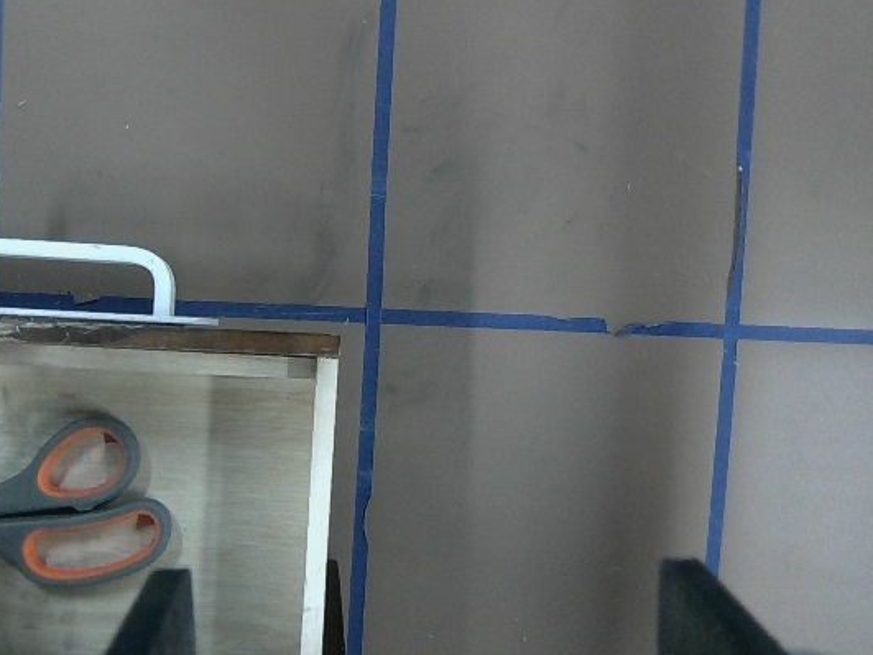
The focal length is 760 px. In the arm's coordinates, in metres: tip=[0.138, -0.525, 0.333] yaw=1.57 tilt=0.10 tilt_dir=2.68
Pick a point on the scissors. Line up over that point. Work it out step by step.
Scissors: at (36, 517)
Where the gripper would land: (361, 388)
Offset right in the picture: about -0.162 m
Offset up in the picture: about -0.043 m
Picture right, in the arm's axes = (cos(yaw), sin(yaw)) = (cos(1.57), sin(1.57)) = (0.001, 1.000)
Picture up, in the arm's axes = (-sin(yaw), cos(yaw)) = (-1.000, 0.001)
Move = offset right * picture right + offset up * picture up = -0.162 * (0.001, 1.000) + (-0.043) * (-1.000, 0.001) = (0.043, -0.162) m
Target = tip + move = (0.138, -0.525) + (0.043, -0.162) = (0.181, -0.687) m
Length of the move = sqrt(0.043^2 + (-0.162)^2) = 0.168 m
Already lined up (within 0.02 m)? 0.168 >= 0.02, so no
